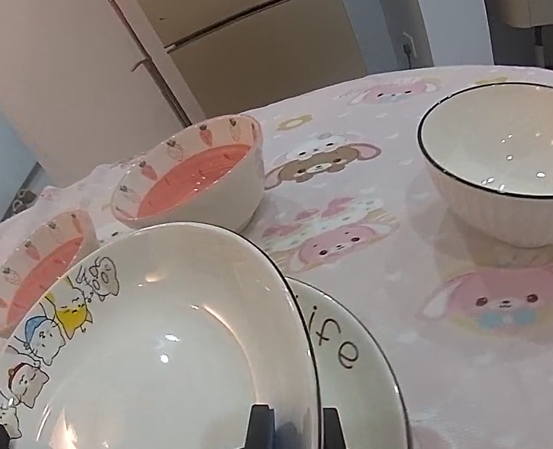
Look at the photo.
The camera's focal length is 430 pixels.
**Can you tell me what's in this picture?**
Several bowls and plates sit on a table covered with a pale cloth printed with cartoon animals, with a plate decorated with little cartoon characters close to the camera.

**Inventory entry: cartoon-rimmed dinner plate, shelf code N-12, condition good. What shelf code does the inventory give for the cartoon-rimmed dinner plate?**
The shelf code given is N-12.

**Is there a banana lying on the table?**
No, there is no banana in view on the table.

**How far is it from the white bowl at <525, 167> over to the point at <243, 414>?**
21.5 cm

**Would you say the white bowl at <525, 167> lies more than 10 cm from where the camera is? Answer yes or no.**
yes

